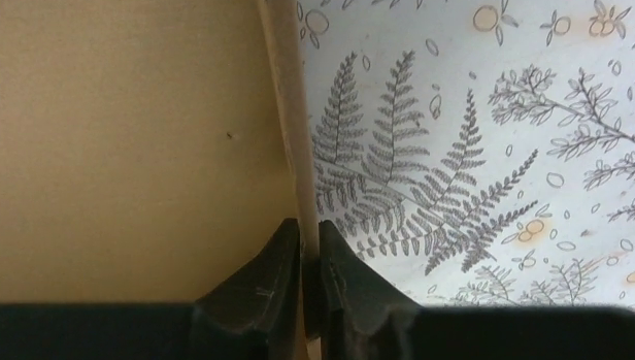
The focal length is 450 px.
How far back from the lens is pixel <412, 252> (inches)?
That's 8 inches.
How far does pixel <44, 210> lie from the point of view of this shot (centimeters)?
Roughly 16 centimeters from the viewpoint.
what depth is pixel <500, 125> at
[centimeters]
Roughly 17 centimeters from the viewpoint.
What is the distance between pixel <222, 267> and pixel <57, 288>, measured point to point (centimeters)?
Approximately 7 centimeters.
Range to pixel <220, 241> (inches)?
Approximately 7 inches.
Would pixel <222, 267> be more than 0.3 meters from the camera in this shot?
No
